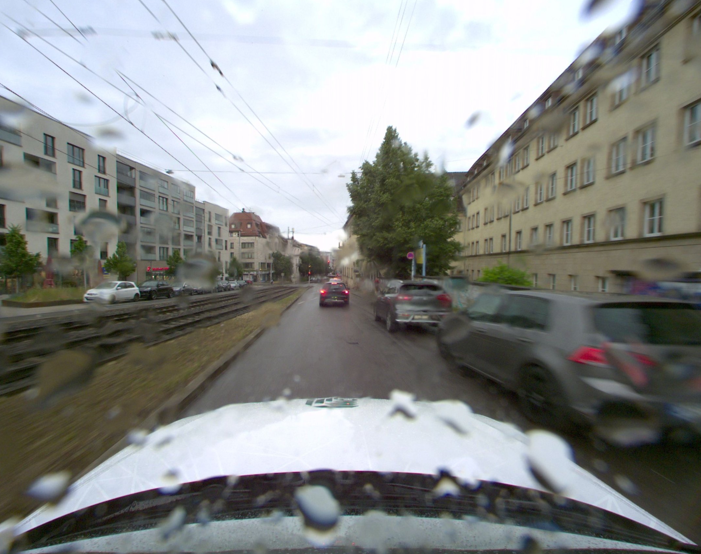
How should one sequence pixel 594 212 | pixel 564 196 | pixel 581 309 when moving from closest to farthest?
1. pixel 581 309
2. pixel 594 212
3. pixel 564 196

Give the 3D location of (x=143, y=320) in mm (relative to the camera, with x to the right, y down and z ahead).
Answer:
(-7606, 1583, 11038)

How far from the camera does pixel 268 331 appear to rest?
365 inches

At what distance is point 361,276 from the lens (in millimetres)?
49246

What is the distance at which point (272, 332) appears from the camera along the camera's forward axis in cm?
912

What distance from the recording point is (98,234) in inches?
1598

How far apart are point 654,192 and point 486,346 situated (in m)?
18.7

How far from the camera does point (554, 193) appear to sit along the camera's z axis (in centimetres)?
2671

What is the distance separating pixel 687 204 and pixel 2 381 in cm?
2307

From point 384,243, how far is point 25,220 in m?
37.8

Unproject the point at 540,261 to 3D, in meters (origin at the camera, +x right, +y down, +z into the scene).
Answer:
(15.75, -1.27, 27.76)

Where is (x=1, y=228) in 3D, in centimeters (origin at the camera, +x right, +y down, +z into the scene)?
(-3492, -482, 2905)

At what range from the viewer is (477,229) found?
147ft

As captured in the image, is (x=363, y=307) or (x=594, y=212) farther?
(x=594, y=212)

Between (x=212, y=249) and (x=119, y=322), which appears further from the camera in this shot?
(x=212, y=249)

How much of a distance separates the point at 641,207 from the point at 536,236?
1160 centimetres

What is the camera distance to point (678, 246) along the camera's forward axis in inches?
613

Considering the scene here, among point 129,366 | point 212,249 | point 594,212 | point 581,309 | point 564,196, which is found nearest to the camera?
point 581,309

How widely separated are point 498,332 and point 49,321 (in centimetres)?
1483

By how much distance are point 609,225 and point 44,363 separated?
1017 inches

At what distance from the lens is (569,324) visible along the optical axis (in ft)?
11.0

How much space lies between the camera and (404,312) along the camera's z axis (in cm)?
899

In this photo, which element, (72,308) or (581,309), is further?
(72,308)
